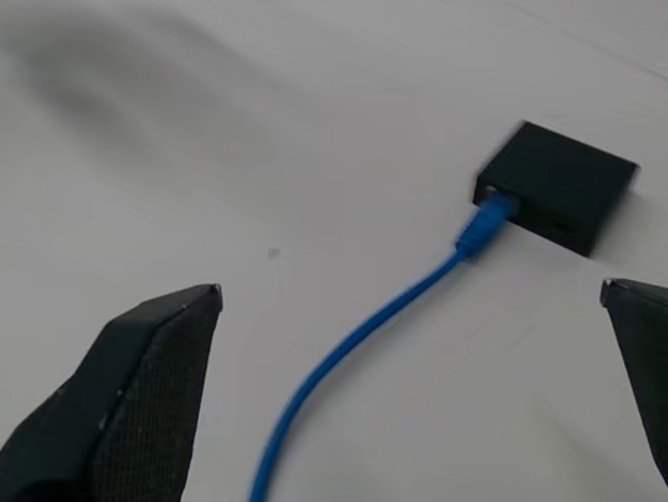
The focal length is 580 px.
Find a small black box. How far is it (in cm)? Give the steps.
Position in the image: (568, 184)
Endpoints: (495, 156), (613, 211)
Size in the image = √((613 - 495)² + (211 - 156)²) = 130 px
Actual size ≈ 4.8 cm
Depth = focal length · actual size / size in the image = 580 · 4.8 / 130 = 21.4 cm
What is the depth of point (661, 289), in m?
0.093
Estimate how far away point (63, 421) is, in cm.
6.1
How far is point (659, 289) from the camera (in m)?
0.093
